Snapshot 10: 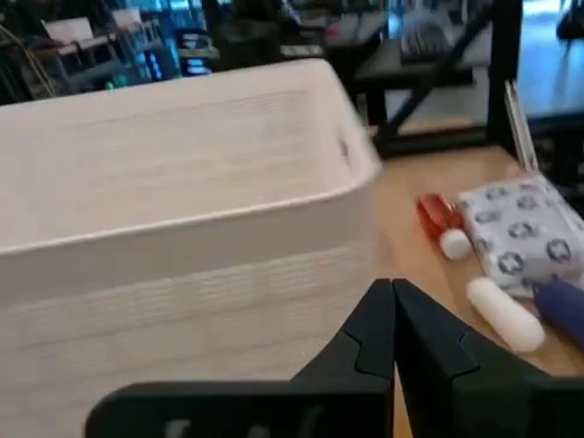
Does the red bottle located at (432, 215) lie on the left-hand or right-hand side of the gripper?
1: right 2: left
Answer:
1
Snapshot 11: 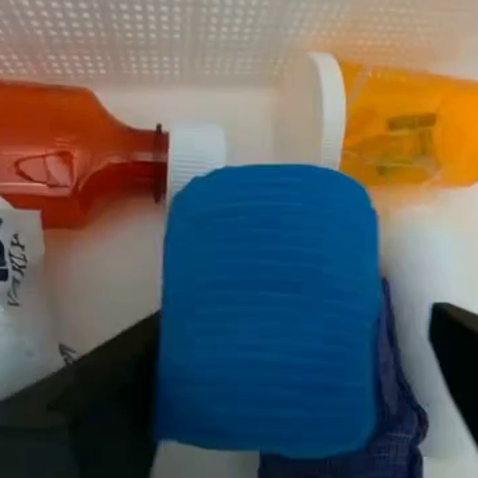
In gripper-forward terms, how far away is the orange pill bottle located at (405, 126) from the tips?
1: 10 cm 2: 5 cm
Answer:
2
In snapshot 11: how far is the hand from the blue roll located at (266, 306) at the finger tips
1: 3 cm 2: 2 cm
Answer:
1
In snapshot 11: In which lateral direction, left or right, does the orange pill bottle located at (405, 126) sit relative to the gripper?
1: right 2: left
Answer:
1
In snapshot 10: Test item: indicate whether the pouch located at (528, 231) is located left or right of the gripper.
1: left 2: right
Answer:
2
